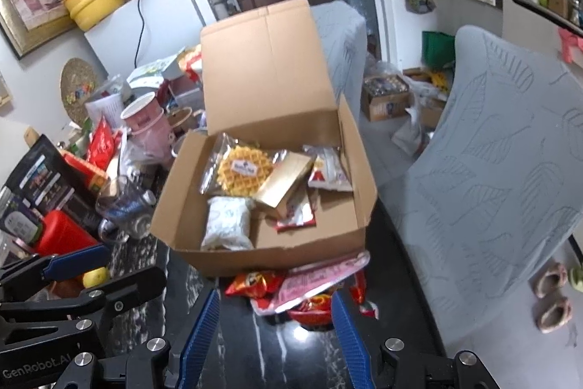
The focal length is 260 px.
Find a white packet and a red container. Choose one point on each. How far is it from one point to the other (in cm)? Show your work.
White packet: at (228, 222), depth ≈ 35.9 cm
Red container: at (63, 231), depth ≈ 36.0 cm
Offset across the image ≈ 32.2 cm
Depth offset = 36.0 − 35.9 = 0.1 cm
Total distance = √(offset across the image² + depth offset²) = √(32.2² + 0.1²) = 32.2 cm
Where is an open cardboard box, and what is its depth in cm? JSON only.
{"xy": [264, 61], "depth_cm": 39.2}
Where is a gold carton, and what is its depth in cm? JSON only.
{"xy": [285, 180], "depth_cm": 36.9}
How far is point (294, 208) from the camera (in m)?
0.383
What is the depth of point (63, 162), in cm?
38.6
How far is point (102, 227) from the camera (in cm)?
48.7
